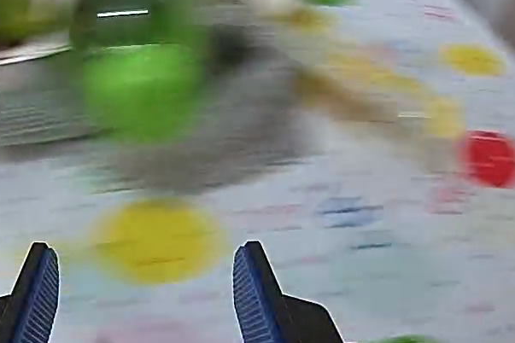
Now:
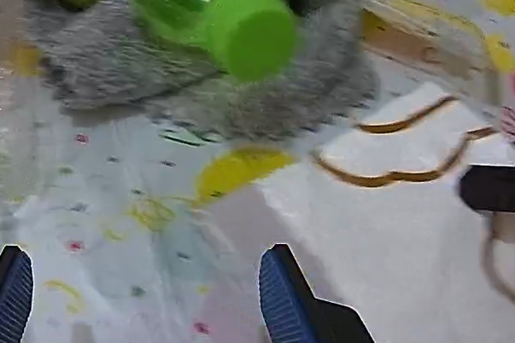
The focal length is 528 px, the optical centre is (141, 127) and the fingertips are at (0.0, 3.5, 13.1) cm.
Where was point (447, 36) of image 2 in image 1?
[389, 96]
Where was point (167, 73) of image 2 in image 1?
[93, 118]
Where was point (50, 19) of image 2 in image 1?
out of view
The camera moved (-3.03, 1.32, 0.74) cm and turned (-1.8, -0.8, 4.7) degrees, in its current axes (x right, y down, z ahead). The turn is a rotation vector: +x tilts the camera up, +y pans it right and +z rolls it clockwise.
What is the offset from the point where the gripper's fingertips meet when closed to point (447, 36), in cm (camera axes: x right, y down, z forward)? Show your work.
In image 1: (389, 96)
Lens distortion: too large to triangulate
Depth by eye ≈ 24.4 cm
Right of the camera ≈ 16.2 cm
Down from the camera ≈ -4.9 cm
Offset = (right, down, depth) - fingertips = (16.2, -4.9, 24.4) - (0.0, 3.5, 13.1) = (16.2, -8.4, 11.3) cm
Would the fingertips close on that exact spot? no
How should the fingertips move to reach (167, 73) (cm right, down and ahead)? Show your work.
In image 1: (93, 118)
Lens distortion: small
Without the rotation = (93, 118) rotated by (1.8, 0.8, -4.7) degrees = (99, 105)
Disparity in x = 99 - 167 = -68 px
Pixels from centre = 99 - 141 = -42 px
Depth = (focal length * move right - pixels from centre * move ahead) / disparity = (528 * (-3.03) - (-42) * 0.74) / (-68) = (-1599.84 - (-31.08)) / (-68) = -1568.76 / (-68) = 23.1 cm
Right of the camera = (x - centre x) * depth / focal length = (167 - 141) * 23.1 / 528 = 1.1 cm
Down from the camera = (y - centre y) * depth / focal length = (73 - 127) * 23.1 / 528 = -2.4 cm
Offset = (right, down, depth) - fingertips = (1.1, -2.4, 23.1) - (0.0, 3.5, 13.1) = (1.1, -5.9, 10.0) cm
Would the fingertips close on that exact spot? no
